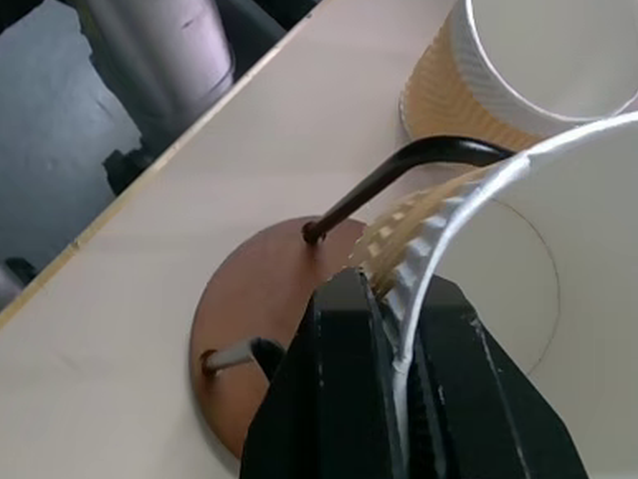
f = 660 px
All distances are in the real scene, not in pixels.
Give an estimate of the distance between pixel (237,283) and pixel (52,141). Answer in a sentence.
=> Measured point to point, pixel (237,283) and pixel (52,141) are 854 mm apart.
Give an estimate of the distance between pixel (114,147) and pixel (367,142). Answer in a sentence.
=> Measured point to point, pixel (114,147) and pixel (367,142) are 826 mm apart.
Give an estimate of the distance between pixel (169,20) and pixel (453,52). Answer in a sentence.
=> Measured point to point, pixel (169,20) and pixel (453,52) are 270 mm apart.
Give me the depth of pixel (52,141). Answer in a sentence.
=> The z-distance from the camera to pixel (52,141) is 1001 mm.
For my depth test, please say which of pixel (367,142) and pixel (326,397) is the farther object. Answer in a sentence.
=> In this photo, of pixel (367,142) and pixel (326,397), the more distant one is pixel (367,142).
Check whether the distance from the camera to pixel (453,52) is below 500 mm. Yes or no?
=> yes
Depth reading at pixel (237,283)? Answer in a sentence.
=> Pixel (237,283) appears at a camera distance of 259 mm.
How far away does pixel (114,147) sit from the point where this was shot? Answer in a sentence.
=> The camera's distance to pixel (114,147) comes out to 1031 mm.
